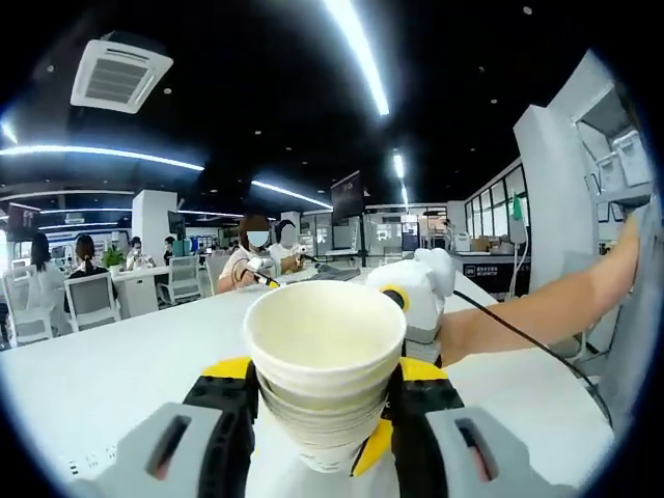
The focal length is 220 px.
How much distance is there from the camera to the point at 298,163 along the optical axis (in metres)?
4.050

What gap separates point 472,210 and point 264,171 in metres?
6.210

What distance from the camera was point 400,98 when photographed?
202.5 centimetres

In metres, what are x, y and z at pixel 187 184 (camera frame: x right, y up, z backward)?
(-3.359, 1.825, -4.150)

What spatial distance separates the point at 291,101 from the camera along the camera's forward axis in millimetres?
2088

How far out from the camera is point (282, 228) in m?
2.204

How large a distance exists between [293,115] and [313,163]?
169.1cm

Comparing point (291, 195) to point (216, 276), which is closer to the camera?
point (216, 276)

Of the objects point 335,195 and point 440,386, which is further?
point 335,195

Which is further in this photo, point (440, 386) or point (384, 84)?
point (384, 84)

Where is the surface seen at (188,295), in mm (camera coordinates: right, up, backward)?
(-1733, -415, -2268)

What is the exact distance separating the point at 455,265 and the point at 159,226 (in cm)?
615.1

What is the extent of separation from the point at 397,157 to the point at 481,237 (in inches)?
85.82

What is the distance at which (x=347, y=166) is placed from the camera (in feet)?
14.211

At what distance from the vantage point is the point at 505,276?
226.1cm

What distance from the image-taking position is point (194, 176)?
151.27 inches

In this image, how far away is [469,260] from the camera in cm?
245.0

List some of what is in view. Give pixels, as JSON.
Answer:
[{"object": "bare forearm", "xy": [540, 311]}, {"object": "white table", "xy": [93, 374]}]
